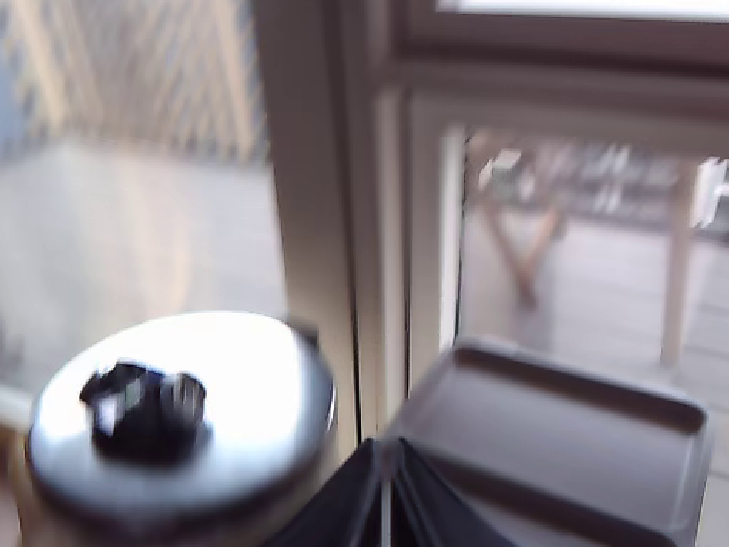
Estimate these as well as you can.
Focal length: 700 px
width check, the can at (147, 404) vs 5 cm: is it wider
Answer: Yes.
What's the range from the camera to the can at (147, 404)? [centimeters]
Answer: Close to 63.4 cm.
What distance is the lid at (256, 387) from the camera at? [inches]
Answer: About 28.3 in from the camera.
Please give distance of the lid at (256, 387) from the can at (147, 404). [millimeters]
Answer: My estimate is 120 mm.
